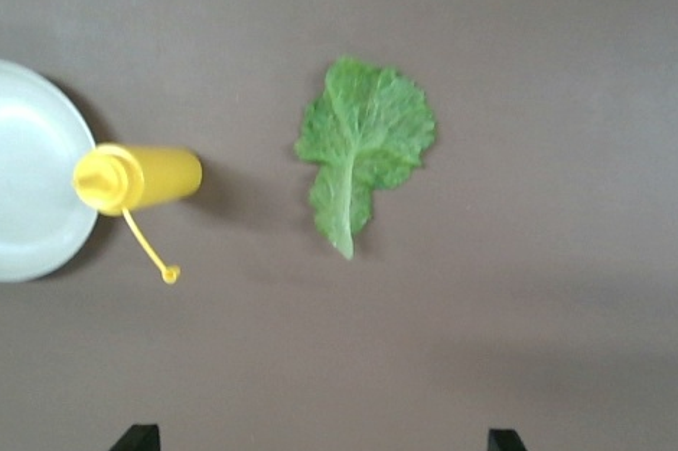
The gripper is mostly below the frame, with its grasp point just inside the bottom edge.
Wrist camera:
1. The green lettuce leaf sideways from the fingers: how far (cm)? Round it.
Right by 2 cm.
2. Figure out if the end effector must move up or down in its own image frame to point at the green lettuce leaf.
Up.
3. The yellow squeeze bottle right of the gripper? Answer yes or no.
No.
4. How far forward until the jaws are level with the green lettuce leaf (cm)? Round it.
~35 cm.
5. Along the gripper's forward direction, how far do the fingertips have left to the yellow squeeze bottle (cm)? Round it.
~23 cm.
